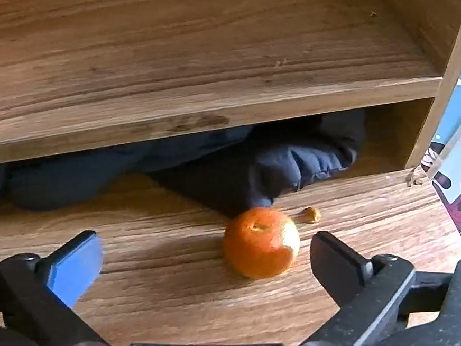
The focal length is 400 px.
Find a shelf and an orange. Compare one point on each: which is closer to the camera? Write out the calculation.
Shelf: at (202, 32), depth ≈ 18.8 cm
Orange: at (260, 244), depth ≈ 16.1 cm
Compare the depths: 16.1 < 18.8
Closer to the camera: orange
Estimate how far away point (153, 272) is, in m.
0.178
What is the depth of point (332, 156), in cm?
19.1
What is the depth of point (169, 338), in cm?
15.6
